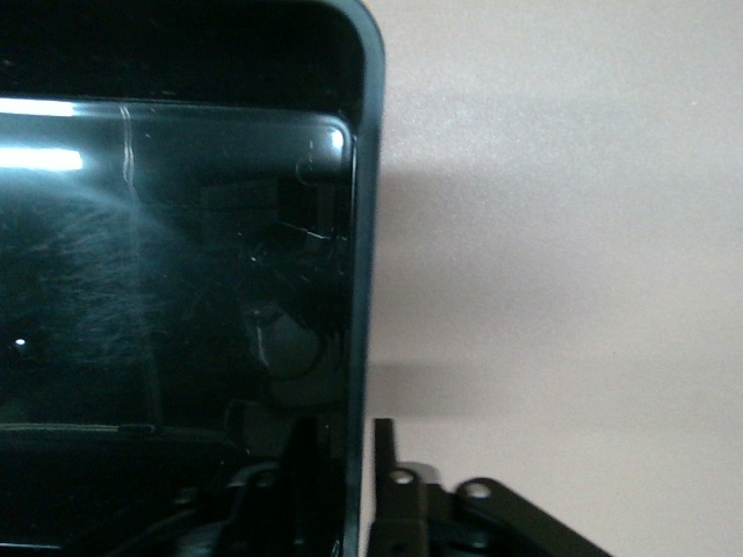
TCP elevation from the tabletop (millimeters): 42
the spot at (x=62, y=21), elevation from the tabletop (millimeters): 62
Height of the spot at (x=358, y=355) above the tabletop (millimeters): 92
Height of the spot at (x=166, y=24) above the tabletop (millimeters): 67
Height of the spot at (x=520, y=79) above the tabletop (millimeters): 0
